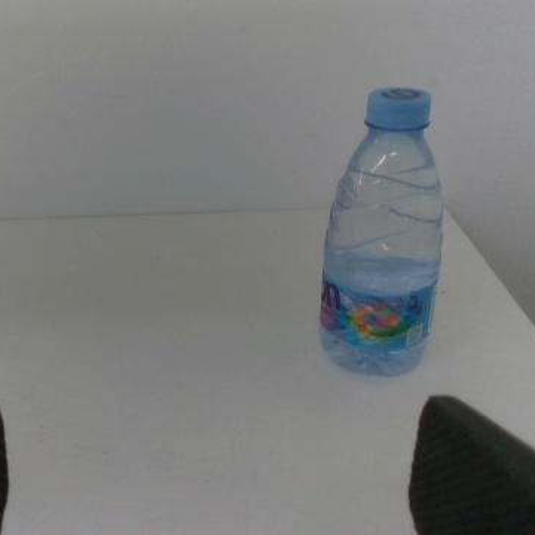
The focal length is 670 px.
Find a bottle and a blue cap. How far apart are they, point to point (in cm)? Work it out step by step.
Bottle: at (384, 232), depth ≈ 36.1 cm
Blue cap: at (400, 104), depth ≈ 33.2 cm
Offset across the image ≈ 6.1 cm
Depth offset = 36.1 - 33.2 = 2.9 cm
Distance = √(offset across the image² + depth offset²) = √(6.1² + 2.9²) = 6.8 cm
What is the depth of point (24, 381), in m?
0.42
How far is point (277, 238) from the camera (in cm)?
59.4
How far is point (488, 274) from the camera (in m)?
0.53
